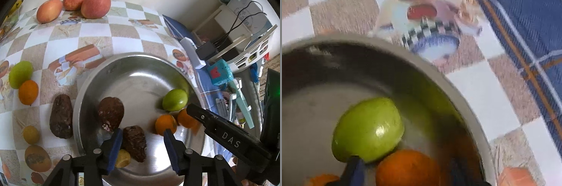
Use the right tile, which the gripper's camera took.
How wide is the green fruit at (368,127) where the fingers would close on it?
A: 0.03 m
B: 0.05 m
B
